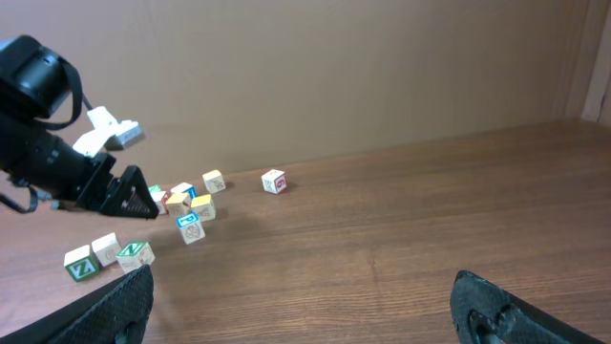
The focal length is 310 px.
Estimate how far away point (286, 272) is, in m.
0.359
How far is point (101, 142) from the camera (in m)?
0.372
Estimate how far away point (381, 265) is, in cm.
34.5
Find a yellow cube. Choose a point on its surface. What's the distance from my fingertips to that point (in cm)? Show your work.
Where the fingertips would meet: at (301, 285), depth ≈ 9.5 cm
Yellow cube: at (202, 205), depth ≈ 48.1 cm
Ahead = object depth - fingertip depth = 48.1 - 9.5 = 38.6 cm
Right of the fingertips ≈ -15.5 cm
Down from the fingertips ≈ 1.8 cm
Distance = √(ahead² + right² + down²) = √(38.6² + (-15.5)² + 1.8²) = 41.6 cm
